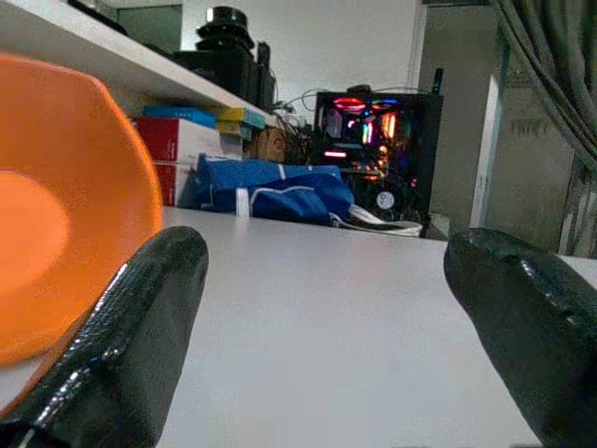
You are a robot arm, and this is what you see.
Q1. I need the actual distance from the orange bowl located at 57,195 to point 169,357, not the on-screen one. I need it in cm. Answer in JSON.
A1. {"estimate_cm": 22.6}

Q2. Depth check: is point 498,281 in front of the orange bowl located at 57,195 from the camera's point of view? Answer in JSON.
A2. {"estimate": true}

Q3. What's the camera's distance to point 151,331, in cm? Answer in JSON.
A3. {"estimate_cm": 6.4}

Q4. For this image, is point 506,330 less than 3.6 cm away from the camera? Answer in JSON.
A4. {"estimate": false}

